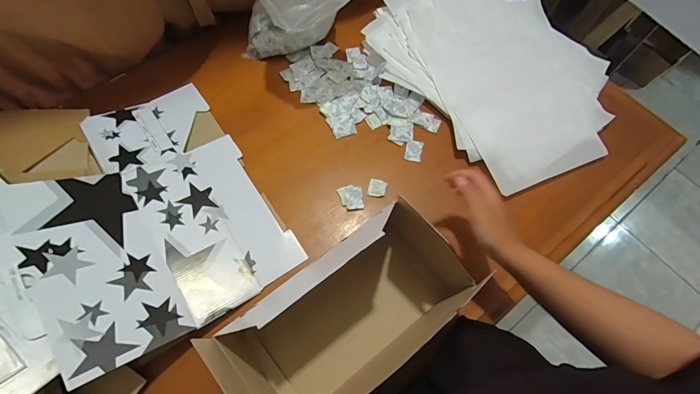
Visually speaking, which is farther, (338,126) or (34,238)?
(338,126)

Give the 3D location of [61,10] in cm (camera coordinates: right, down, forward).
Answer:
(-44.3, -28.6, 52.7)

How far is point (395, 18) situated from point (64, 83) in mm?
632

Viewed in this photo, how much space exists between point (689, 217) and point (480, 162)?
131.9 centimetres

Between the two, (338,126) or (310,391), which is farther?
(338,126)

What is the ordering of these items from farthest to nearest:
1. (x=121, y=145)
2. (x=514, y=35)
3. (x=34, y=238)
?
(x=514, y=35)
(x=121, y=145)
(x=34, y=238)

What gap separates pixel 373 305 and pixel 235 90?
0.47 m

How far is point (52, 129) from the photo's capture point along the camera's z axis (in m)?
0.56

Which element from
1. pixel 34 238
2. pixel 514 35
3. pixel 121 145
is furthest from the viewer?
pixel 514 35

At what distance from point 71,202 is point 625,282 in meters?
1.63

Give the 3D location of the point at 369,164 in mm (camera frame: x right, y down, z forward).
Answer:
(34, -57, 605)

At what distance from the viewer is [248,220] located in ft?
1.84

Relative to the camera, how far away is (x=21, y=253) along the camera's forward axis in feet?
1.36

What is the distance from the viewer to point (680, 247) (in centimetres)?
127.8

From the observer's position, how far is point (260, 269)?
0.53m

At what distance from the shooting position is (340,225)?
0.56 m

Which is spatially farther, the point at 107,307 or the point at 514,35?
the point at 514,35

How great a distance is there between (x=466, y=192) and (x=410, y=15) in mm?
425

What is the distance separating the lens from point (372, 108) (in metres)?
0.64

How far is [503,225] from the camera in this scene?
1.354 ft

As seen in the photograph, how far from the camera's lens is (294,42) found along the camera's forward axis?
2.148ft

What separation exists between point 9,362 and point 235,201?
0.32 meters

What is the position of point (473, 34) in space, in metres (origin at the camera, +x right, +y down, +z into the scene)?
(0.237, -0.310, 0.655)
